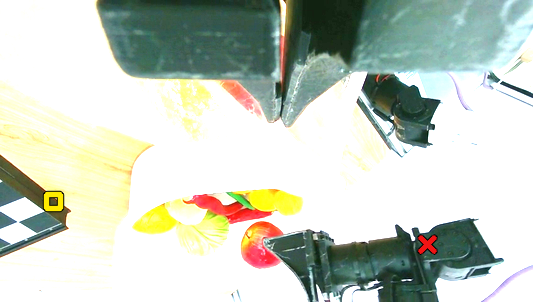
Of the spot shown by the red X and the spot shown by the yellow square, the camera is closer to the spot shown by the red X.
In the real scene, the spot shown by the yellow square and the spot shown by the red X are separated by 542 mm, point to point.
